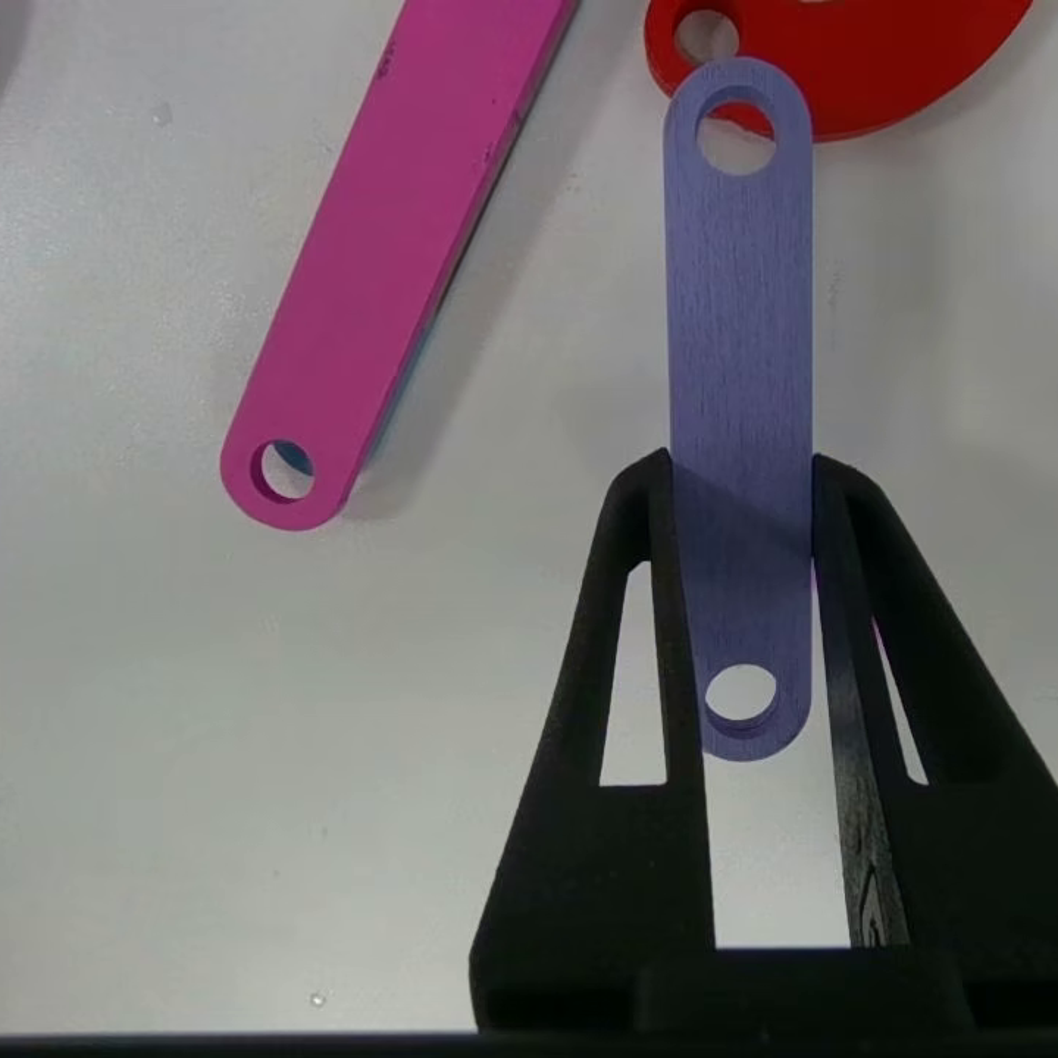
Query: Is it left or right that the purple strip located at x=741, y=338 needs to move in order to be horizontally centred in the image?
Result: Left.
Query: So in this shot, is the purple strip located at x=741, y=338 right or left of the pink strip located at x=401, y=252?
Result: Right.
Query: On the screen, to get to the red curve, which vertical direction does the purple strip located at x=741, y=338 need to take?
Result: Up.
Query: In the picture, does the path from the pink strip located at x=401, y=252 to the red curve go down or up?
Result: Up.
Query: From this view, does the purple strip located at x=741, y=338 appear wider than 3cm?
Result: No.
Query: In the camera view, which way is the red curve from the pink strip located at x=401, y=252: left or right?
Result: Right.
